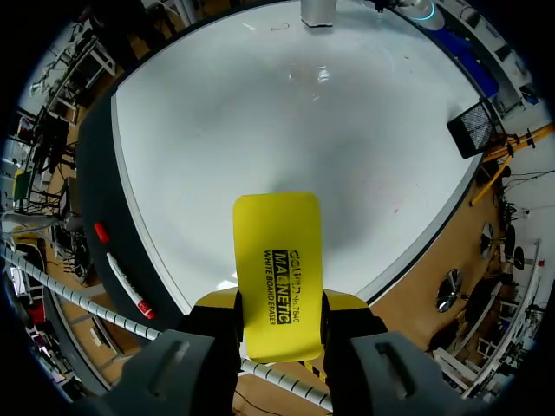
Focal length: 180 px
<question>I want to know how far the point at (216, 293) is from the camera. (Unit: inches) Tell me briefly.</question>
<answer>Roughly 3.5in.</answer>
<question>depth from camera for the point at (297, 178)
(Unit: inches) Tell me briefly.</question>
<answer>It's about 7.4in away.</answer>
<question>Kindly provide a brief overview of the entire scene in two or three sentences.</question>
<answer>The photo is a wide-angle view of a glossy white surface in a busy indoor workspace, with a yellow whiteboard eraser in the foreground. A marker with a red tip lies to the left beside a separate red piece, and a black mesh container stands near the right edge of the white surface. Chairs, furniture and assorted equipment are visible around the edges of the view.</answer>
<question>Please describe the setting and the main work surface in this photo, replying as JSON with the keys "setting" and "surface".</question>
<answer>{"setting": "a cluttered indoor workspace resembling a laboratory or workshop", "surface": "a glossy white tabletop or board"}</answer>
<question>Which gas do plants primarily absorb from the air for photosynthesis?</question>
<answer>Plants primarily absorb carbon dioxide for photosynthesis.</answer>
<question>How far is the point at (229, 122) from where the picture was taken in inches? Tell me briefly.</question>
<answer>It's about 7.6in away.</answer>
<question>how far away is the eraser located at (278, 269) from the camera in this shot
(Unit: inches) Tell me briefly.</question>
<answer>Its depth is about 3.5in.</answer>
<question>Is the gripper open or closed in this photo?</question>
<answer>The gripper appears to be closed around a yellow object.</answer>
